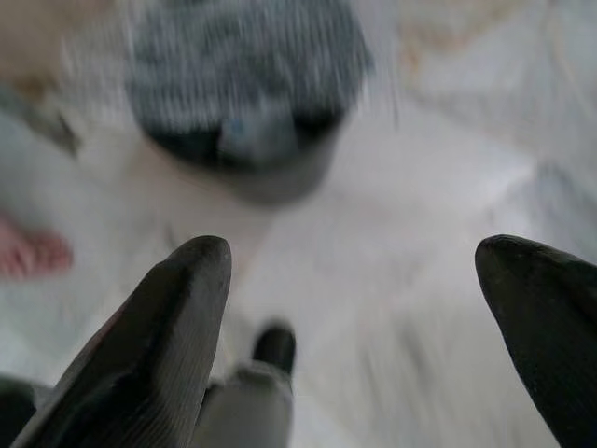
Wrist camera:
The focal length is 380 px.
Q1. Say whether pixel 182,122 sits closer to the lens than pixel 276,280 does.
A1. yes

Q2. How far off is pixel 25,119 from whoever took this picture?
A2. 0.845 metres

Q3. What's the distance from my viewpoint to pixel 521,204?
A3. 0.690 metres

